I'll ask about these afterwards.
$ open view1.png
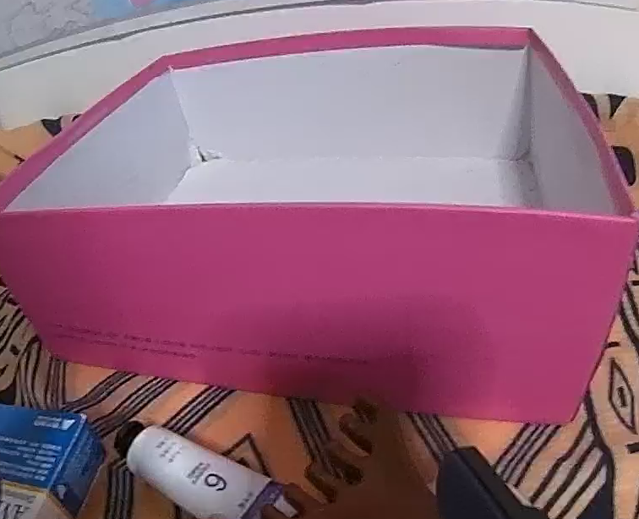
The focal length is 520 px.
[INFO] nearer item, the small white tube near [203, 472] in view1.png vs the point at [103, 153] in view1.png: small white tube near [203, 472] in view1.png
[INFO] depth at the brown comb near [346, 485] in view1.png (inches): 6.9
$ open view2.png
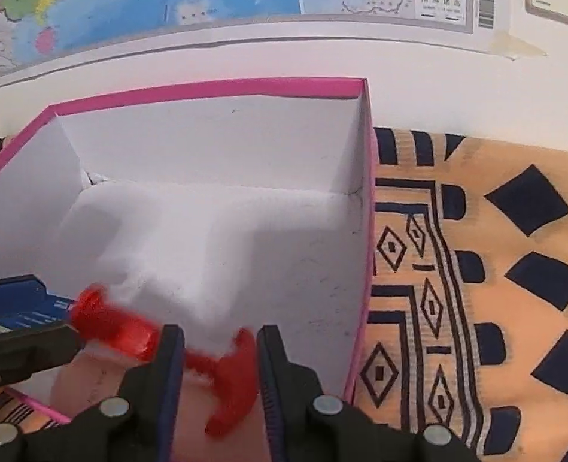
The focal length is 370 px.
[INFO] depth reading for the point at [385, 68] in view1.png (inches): 14.3
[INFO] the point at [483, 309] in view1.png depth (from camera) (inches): 7.0
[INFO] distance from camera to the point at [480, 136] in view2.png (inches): 10.8
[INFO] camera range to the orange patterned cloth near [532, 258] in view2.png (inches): 10.0
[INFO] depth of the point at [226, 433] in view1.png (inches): 8.8
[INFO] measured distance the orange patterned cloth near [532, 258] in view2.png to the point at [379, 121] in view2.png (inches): 6.8
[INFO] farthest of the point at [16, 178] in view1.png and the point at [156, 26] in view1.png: point at [156, 26] in view1.png
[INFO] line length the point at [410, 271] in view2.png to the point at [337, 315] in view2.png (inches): 2.8
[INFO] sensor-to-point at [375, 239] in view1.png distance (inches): 6.7
